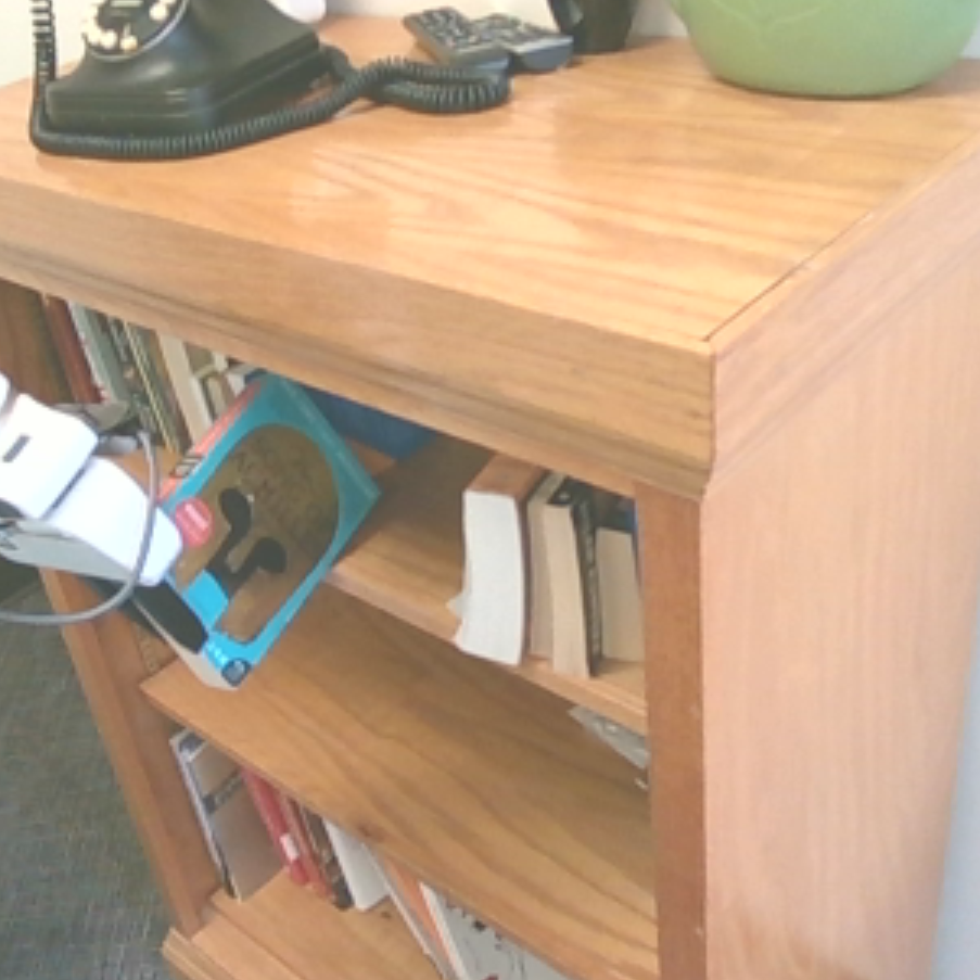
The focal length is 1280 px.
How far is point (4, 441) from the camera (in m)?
0.75
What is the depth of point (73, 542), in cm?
77.8
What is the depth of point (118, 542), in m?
0.74
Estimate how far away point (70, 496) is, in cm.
73.8
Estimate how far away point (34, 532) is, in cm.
81.6
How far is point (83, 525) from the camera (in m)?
0.73
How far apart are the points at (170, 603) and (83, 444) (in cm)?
16.1
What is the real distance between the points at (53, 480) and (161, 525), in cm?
7.0
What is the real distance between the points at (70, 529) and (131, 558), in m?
0.04
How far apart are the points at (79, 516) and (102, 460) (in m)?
0.04
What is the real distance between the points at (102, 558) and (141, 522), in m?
0.04
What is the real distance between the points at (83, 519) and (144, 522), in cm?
3.8
